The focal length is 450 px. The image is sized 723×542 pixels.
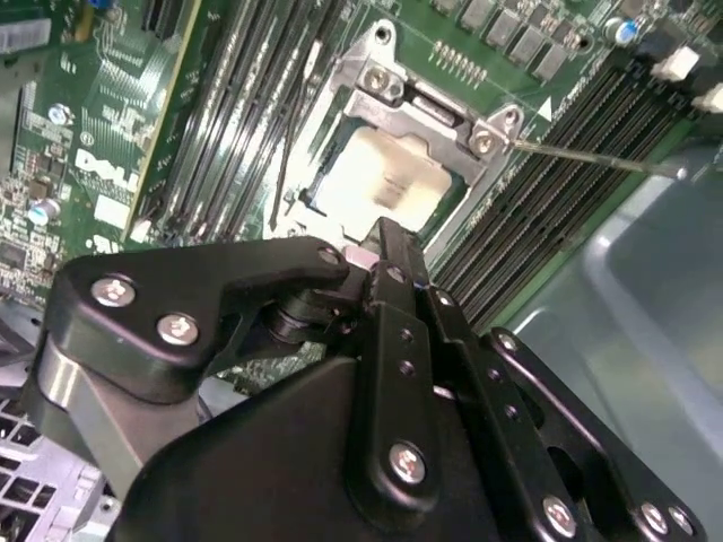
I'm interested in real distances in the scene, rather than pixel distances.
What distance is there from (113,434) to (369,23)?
0.146m

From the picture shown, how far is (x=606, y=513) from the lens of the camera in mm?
83

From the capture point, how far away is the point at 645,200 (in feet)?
0.599

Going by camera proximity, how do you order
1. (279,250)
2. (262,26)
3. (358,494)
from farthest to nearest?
(262,26)
(279,250)
(358,494)

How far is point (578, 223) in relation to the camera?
7.50 inches

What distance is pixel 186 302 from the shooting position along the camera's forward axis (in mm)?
75

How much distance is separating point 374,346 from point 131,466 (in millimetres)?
44

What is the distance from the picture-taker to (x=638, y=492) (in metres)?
0.083

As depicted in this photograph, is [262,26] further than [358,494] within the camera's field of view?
Yes

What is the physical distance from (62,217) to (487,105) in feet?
0.608

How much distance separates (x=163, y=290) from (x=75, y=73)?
13.6 centimetres

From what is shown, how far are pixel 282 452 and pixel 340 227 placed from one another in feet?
0.434

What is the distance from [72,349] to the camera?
6.6 cm

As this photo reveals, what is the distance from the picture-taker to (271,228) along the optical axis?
0.194 m

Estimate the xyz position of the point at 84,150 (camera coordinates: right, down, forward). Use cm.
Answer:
(-11.1, -4.8, 17.9)

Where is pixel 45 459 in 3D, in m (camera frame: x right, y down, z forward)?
(-0.167, 0.101, 0.234)

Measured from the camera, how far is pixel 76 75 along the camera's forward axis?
163 mm

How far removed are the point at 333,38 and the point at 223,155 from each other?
0.061 m

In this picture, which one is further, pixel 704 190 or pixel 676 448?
pixel 704 190

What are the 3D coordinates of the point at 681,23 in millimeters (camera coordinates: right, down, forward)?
(110, -84, 151)

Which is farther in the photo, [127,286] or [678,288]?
[678,288]

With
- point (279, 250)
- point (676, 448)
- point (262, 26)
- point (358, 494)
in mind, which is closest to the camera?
point (358, 494)

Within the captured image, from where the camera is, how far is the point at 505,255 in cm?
20.1
